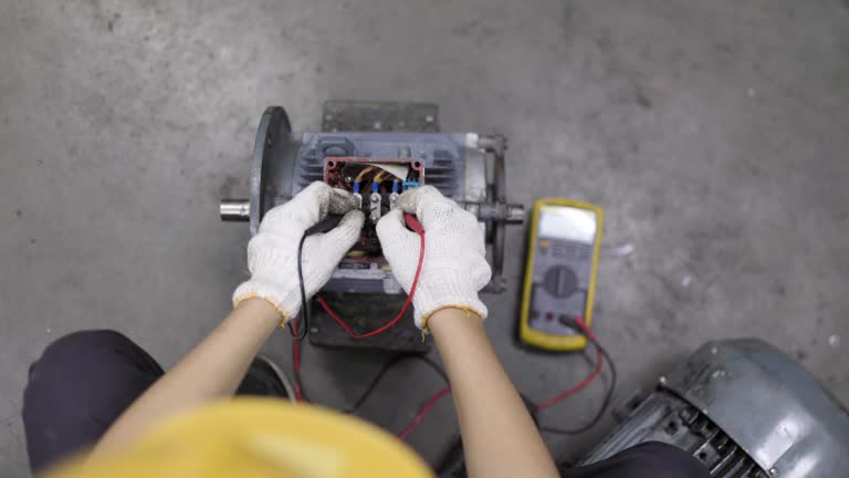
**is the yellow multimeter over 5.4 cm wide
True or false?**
true

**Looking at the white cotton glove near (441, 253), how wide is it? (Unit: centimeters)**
8.9 cm

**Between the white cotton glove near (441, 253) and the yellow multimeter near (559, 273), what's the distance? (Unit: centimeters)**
33.5 cm

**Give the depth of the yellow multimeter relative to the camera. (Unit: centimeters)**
83.1 cm

